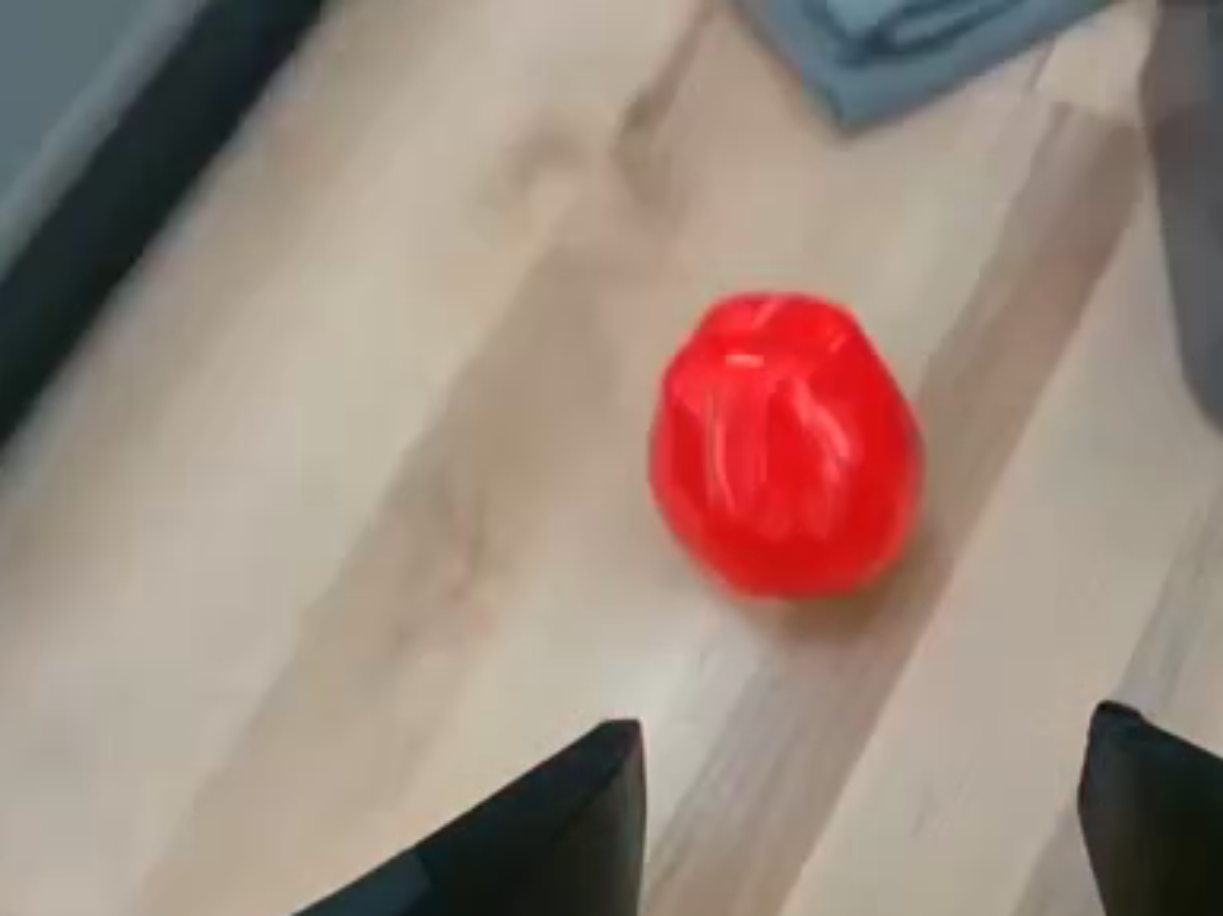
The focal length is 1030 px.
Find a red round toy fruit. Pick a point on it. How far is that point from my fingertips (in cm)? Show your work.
Where the fingertips would meet: pixel (856, 761), depth ≈ 11.0 cm
Red round toy fruit: pixel (784, 426), depth ≈ 19.1 cm
Ahead = object depth - fingertip depth = 19.1 - 11.0 = 8.1 cm
Right of the fingertips ≈ -0.6 cm
Down from the fingertips ≈ -4.8 cm
Total distance = √(ahead² + right² + down²) = √(8.1² + (-0.6)² + (-4.8)²) = 9.4 cm
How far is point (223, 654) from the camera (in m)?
0.24
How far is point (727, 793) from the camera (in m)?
0.23
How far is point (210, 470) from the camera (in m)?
0.25
